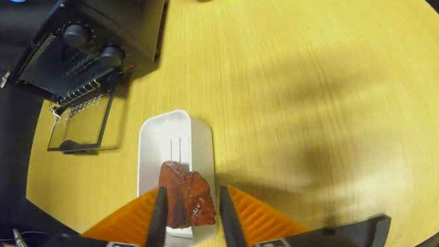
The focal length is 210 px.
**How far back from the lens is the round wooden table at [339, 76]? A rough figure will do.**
Approximately 199 mm.

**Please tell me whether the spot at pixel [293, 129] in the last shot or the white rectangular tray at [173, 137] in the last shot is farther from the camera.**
It would be the white rectangular tray at [173, 137] in the last shot.

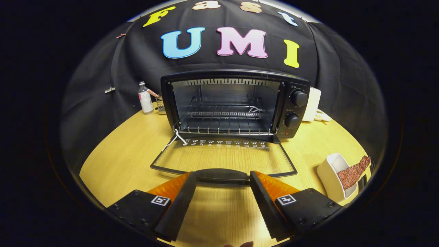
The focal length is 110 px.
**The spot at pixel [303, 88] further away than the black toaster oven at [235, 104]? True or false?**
False

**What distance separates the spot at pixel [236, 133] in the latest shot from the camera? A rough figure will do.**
I'd estimate 282 mm.

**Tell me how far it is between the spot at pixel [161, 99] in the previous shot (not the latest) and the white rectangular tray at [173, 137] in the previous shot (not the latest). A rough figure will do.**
approx 90 mm

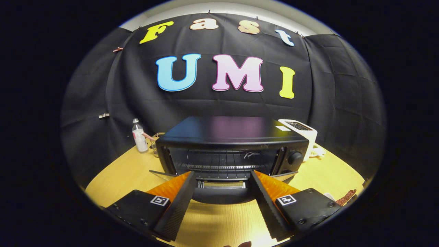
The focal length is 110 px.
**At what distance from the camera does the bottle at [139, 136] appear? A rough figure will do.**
Estimated at 414 mm.

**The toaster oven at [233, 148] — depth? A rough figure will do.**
It's 191 mm away.

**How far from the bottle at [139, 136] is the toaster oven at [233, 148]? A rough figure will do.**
My estimate is 461 mm.

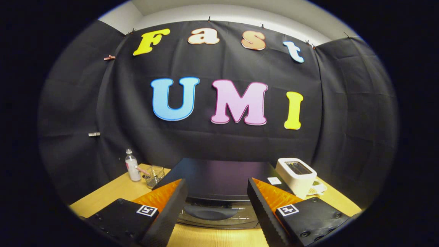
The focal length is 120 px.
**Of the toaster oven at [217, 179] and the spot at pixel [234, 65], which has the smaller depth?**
I'd say the toaster oven at [217, 179].

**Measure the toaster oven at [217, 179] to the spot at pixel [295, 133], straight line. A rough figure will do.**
My estimate is 802 mm.

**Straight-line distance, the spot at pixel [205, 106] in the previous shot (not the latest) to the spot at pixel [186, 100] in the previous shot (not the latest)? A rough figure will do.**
roughly 136 mm

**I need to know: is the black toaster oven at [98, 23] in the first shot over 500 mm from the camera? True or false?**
False

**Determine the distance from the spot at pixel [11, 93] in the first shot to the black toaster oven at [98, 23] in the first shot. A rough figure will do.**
I'd say 1072 mm.

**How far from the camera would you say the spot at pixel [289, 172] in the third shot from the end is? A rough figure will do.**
Around 177 mm.

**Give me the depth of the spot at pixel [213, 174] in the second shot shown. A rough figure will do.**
Approximately 150 mm.

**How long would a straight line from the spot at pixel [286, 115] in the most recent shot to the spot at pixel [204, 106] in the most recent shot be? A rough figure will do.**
About 569 mm, straight-line.

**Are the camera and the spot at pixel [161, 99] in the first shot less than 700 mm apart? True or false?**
True

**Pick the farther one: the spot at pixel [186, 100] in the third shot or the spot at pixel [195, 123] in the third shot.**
The spot at pixel [186, 100] in the third shot is deeper.

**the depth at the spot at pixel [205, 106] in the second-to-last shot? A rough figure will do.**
Its depth is about 729 mm.

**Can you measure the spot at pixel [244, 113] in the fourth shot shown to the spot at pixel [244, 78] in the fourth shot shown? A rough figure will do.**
Roughly 268 mm.

